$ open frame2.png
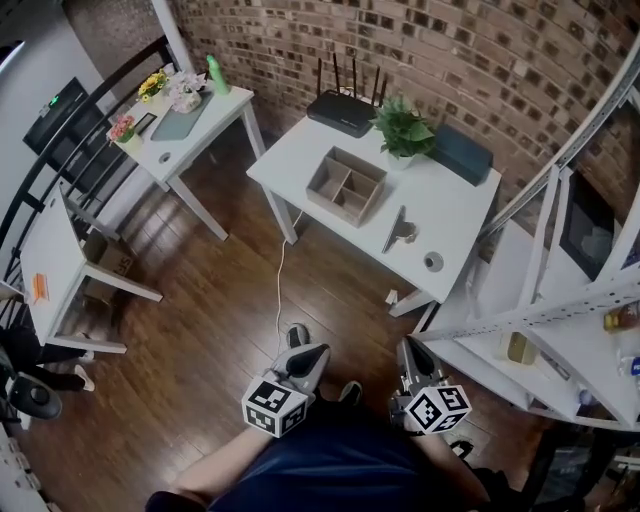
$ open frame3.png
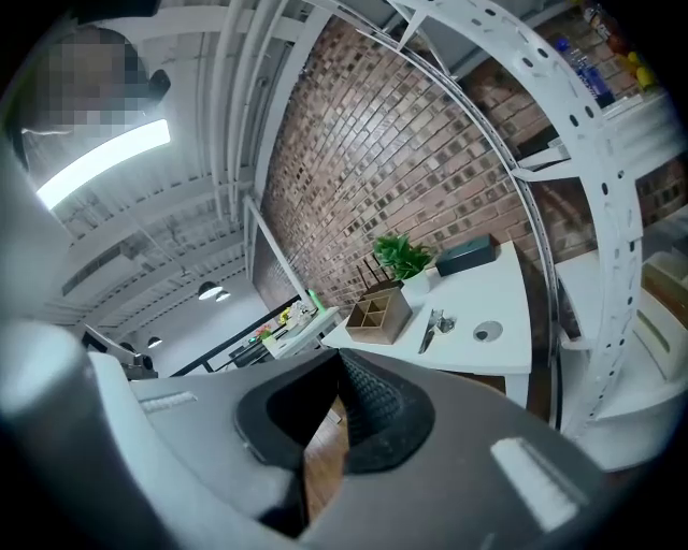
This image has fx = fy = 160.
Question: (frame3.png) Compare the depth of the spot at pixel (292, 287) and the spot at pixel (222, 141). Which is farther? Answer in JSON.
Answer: {"estimate": "spot at pixel (292, 287)"}

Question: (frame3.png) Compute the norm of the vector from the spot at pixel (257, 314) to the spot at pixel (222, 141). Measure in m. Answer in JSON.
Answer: {"estimate_m": 4.62}

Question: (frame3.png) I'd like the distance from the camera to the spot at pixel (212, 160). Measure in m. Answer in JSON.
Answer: {"estimate_m": 1.13}

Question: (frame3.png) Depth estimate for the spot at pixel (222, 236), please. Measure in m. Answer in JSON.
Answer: {"estimate_m": 3.04}

